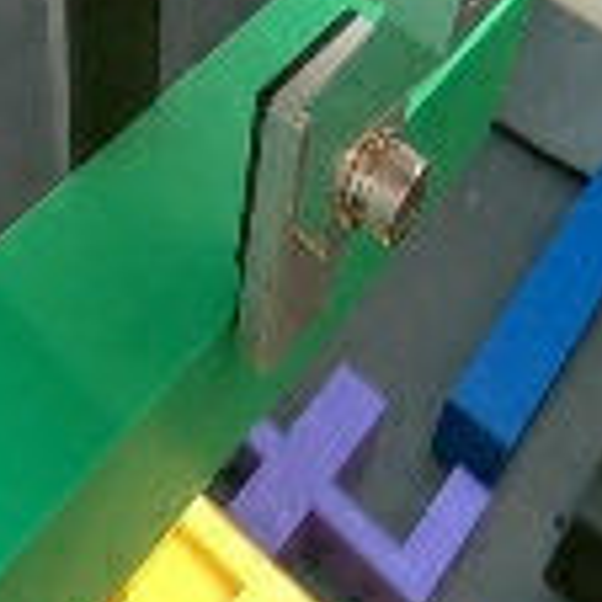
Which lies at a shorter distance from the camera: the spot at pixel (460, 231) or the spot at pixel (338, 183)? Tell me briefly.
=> Closer: the spot at pixel (338, 183)
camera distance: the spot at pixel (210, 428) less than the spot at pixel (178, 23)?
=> yep
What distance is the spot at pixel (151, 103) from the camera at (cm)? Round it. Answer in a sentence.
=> I'd say 18 centimeters.
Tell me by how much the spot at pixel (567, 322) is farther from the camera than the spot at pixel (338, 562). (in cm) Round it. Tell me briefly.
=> Estimated 8 centimeters.
